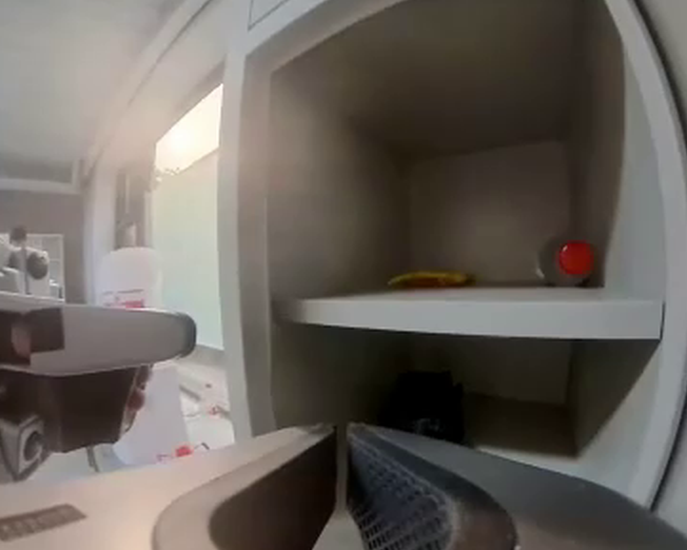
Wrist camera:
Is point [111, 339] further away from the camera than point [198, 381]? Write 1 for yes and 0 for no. 0
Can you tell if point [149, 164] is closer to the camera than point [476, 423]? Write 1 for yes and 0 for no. 0
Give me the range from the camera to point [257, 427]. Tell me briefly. Approximately 225mm.
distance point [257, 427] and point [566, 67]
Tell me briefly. About 462mm.
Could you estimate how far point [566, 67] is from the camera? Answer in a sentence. It's about 214mm away.
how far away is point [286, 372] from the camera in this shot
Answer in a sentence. The depth is 255mm.
